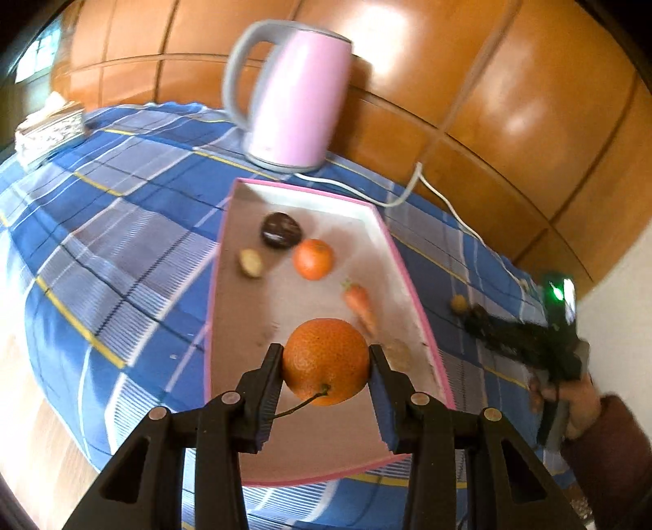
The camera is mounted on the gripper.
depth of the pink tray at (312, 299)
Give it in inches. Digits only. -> 9.0
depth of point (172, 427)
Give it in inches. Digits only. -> 2.4
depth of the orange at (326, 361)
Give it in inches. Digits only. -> 3.6
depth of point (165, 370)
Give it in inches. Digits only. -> 5.6
